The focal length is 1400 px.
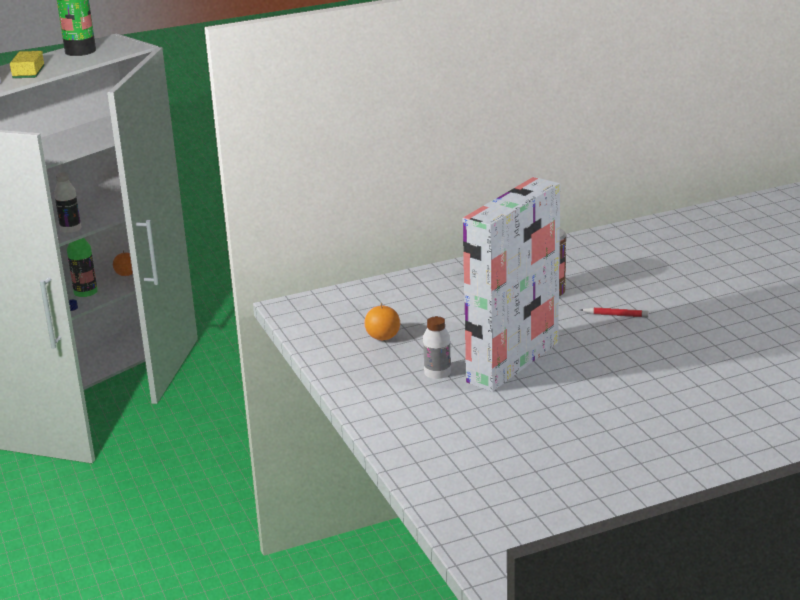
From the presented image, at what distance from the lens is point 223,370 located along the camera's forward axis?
367.6 cm

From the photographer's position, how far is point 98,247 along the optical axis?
146.94 inches

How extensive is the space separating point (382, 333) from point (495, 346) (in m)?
0.252

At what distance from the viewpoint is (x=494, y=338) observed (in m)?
2.256

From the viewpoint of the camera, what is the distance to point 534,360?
238.0 centimetres

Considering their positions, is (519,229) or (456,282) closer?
(519,229)

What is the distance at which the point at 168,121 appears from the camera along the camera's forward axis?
351.9 centimetres

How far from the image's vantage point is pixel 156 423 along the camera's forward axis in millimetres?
3457

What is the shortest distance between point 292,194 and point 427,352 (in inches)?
19.49

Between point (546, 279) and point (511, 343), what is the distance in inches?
5.02

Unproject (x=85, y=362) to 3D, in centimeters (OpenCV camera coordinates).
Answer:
(-83.6, 16.6, 372.7)

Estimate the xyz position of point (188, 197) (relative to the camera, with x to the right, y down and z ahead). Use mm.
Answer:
(-712, -345, 4719)

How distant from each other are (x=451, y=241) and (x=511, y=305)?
0.576 meters

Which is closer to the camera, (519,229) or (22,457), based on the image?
(519,229)

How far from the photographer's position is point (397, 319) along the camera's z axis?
2445 mm

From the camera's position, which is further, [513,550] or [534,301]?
[534,301]

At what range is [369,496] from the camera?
9.899ft
